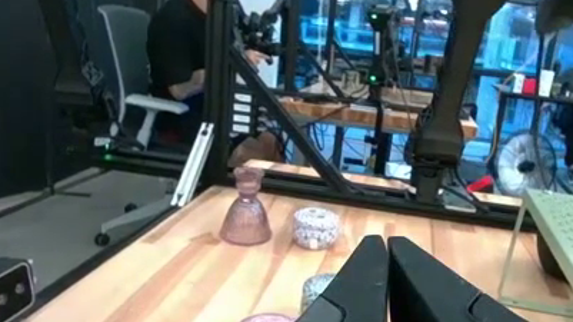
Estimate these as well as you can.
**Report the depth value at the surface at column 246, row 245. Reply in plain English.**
Looks like 60.5 centimetres.

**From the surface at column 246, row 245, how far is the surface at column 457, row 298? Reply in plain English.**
Around 54.9 centimetres.

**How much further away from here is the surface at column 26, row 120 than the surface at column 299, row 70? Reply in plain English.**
The surface at column 26, row 120 is 66.6 centimetres farther back.

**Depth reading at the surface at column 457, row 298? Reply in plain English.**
6.9 centimetres from the camera.

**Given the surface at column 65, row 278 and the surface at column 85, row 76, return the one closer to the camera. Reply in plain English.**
The surface at column 65, row 278 is closer.

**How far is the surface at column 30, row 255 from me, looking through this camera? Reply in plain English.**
231.9 centimetres.

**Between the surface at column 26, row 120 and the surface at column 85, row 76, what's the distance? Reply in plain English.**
roughly 237.8 centimetres

